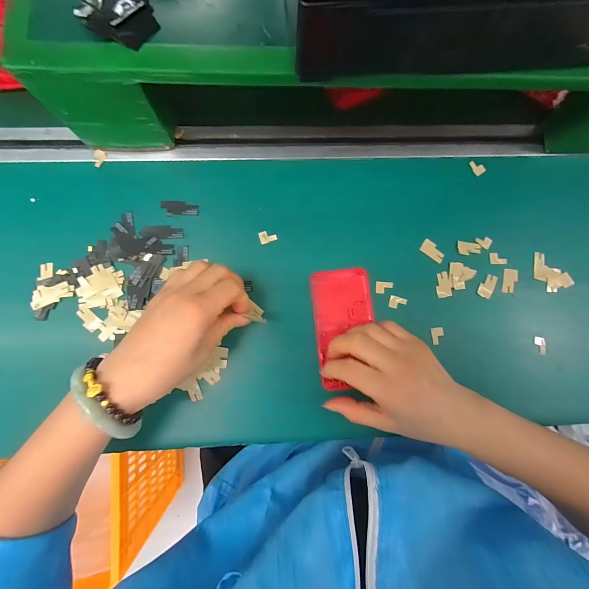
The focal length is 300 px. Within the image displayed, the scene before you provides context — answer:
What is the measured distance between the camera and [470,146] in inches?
13.64

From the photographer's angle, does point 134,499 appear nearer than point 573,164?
No

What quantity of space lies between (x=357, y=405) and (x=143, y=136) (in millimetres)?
338

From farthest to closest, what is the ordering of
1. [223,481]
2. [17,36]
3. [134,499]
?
[134,499], [223,481], [17,36]

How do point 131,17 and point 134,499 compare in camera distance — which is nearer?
point 131,17

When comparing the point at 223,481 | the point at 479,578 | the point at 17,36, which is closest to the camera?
the point at 479,578

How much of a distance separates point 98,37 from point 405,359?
13.38 inches

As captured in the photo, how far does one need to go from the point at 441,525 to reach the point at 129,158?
0.453 m

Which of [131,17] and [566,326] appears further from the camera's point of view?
[566,326]

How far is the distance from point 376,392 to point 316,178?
233 millimetres

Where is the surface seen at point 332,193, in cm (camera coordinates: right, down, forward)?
(4.3, -11.4, 33.7)

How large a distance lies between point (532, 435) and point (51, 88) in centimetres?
48.4

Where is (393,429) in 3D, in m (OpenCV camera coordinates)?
(0.083, 0.112, 0.249)

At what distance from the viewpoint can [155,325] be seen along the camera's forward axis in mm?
222

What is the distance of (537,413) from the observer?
339mm

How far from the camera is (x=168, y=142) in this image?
0.318m

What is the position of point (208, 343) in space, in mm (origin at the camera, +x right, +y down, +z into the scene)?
(-70, 40, 242)

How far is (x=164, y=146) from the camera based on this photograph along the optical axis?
0.323 metres

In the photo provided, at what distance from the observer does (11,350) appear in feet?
3.541

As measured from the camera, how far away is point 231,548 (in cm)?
26.4

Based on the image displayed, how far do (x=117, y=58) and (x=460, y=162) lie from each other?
1.141ft

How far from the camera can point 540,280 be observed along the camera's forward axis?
1.092 ft

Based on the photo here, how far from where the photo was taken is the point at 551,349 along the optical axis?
0.322m
